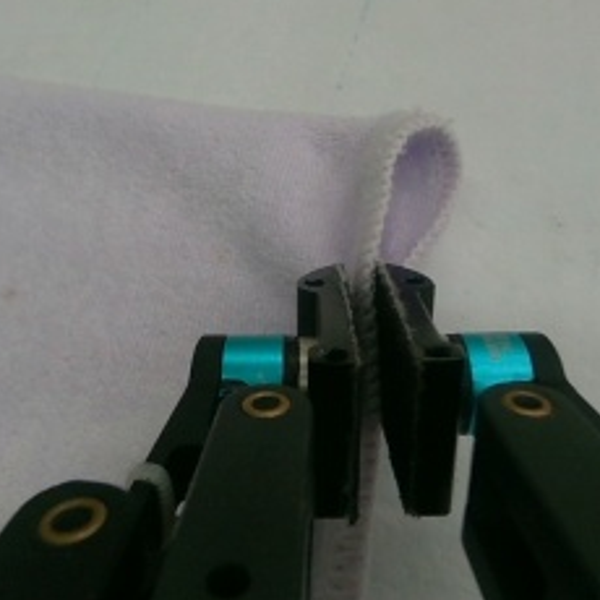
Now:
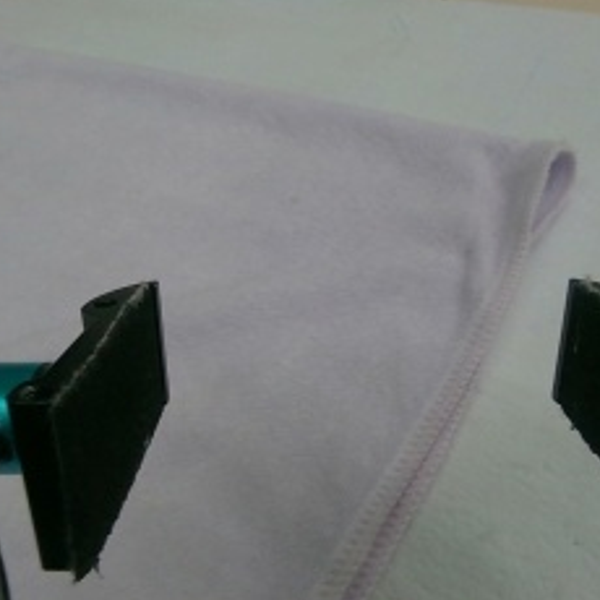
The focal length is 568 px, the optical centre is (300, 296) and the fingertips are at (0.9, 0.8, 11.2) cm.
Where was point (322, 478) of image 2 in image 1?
out of view
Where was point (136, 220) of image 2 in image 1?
out of view
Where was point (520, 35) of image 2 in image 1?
out of view
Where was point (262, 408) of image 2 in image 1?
out of view
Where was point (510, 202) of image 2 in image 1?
[353, 229]
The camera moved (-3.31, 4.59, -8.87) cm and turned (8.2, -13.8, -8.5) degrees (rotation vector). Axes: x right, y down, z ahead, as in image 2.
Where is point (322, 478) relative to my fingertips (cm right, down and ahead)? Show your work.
Same point in image 1: out of view, so can't triangulate
Estimated depth ~ 15.8 cm
Right of the camera = (x - centre x) * depth / focal length = (322 - 300) * 15.8 / 568 = 0.6 cm
Down from the camera = (y - centre y) * depth / focal length = (478 - 296) * 15.8 / 568 = 5.1 cm
Offset = (right, down, depth) - fingertips = (0.6, 5.1, 15.8) - (0.9, 0.8, 11.2) = (-0.3, 4.3, 4.6) cm
Would closing now pinch that exact spot? no
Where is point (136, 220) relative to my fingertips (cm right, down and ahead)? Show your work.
Same point in image 1: out of view, so can't triangulate
Estimated depth ~ 24.2 cm
Right of the camera = (x - centre x) * depth / focal length = (136 - 300) * 24.2 / 568 = -7.0 cm
Down from the camera = (y - centre y) * depth / focal length = (220 - 296) * 24.2 / 568 = -3.2 cm
Offset = (right, down, depth) - fingertips = (-7.0, -3.2, 24.2) - (0.9, 0.8, 11.2) = (-7.9, -4.0, 13.0) cm
Would closing now pinch that exact spot? no
